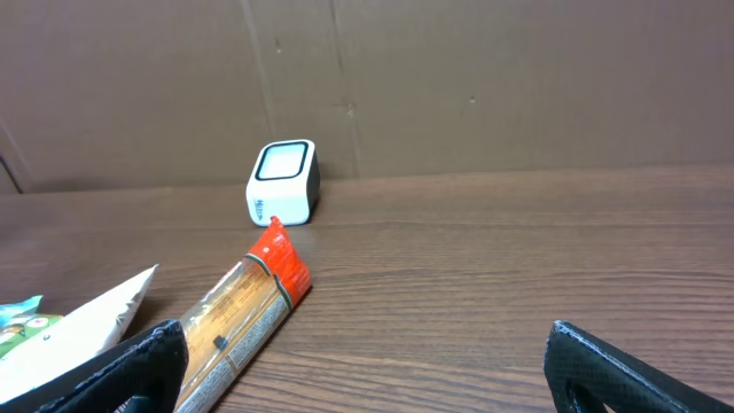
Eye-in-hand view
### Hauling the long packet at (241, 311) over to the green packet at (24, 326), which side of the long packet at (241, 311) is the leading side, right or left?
left

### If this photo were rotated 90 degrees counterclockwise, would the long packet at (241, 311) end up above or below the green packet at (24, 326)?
above

